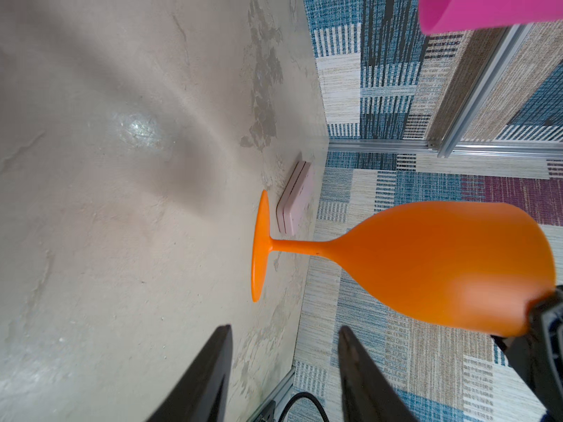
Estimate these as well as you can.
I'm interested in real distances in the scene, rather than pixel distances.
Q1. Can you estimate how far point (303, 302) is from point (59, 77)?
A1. Roughly 78.2 centimeters

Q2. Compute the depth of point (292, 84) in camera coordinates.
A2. Roughly 43.6 centimeters

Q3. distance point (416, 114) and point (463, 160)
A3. Roughly 22.8 centimeters

